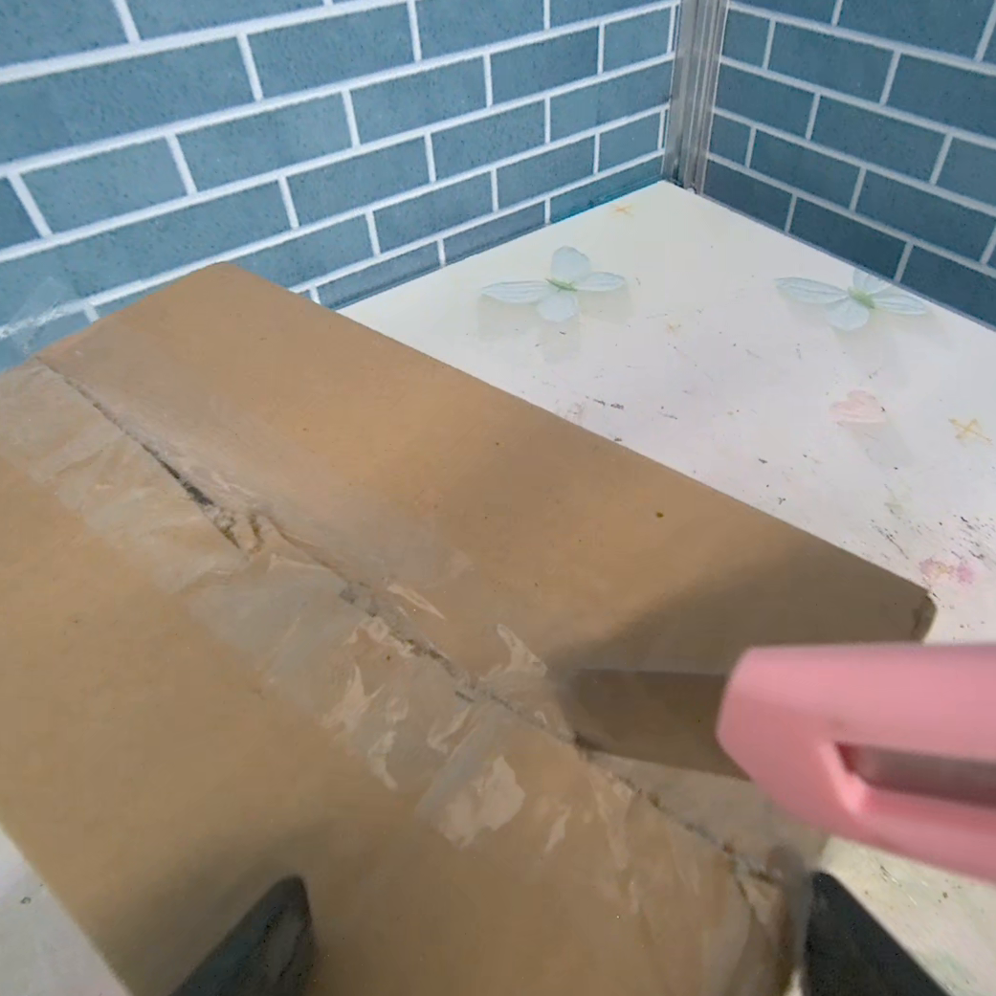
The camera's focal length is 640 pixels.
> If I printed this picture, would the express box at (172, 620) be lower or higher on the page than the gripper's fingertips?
In the picture, the express box at (172, 620) appears higher than the gripper's fingertips.
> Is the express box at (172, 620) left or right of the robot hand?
My answer: left.
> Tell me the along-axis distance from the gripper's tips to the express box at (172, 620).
Roughly 45 mm ahead of the tips.
